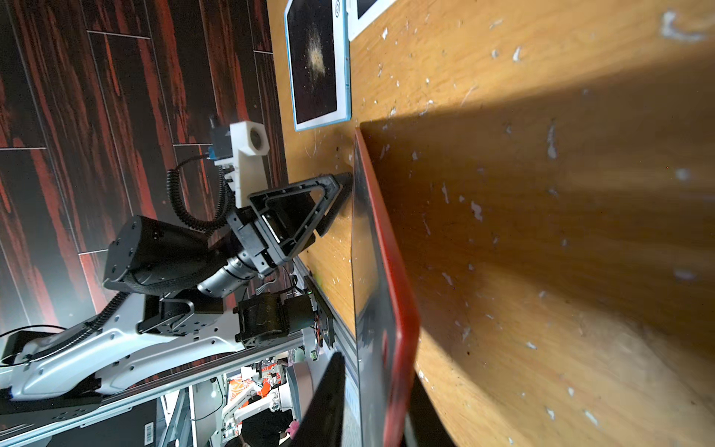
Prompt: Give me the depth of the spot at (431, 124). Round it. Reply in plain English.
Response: Maybe 0.15m.

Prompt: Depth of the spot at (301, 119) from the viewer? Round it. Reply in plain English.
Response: The camera is 0.44m from the spot at (301, 119).

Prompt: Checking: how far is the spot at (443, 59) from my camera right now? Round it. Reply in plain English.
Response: Looks like 0.14m.

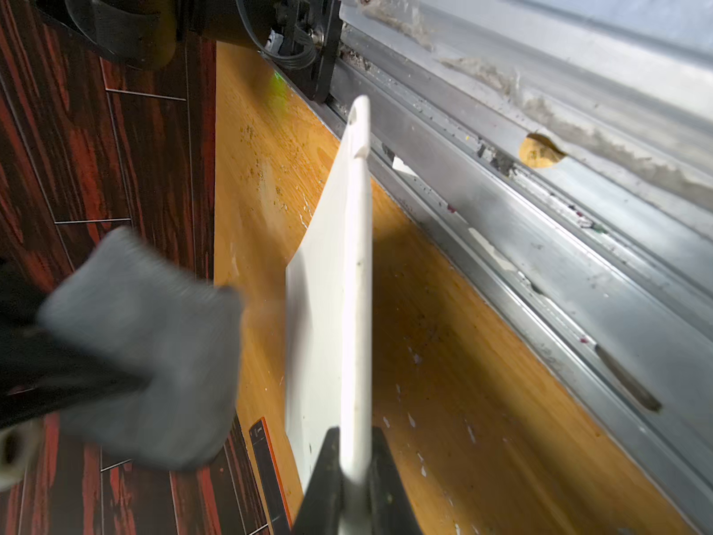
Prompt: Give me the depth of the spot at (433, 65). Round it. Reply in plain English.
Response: Maybe 0.14m.

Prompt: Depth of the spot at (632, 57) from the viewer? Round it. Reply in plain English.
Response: The camera is 0.09m from the spot at (632, 57).

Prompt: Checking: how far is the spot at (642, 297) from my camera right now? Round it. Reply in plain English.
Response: Looks like 0.09m.

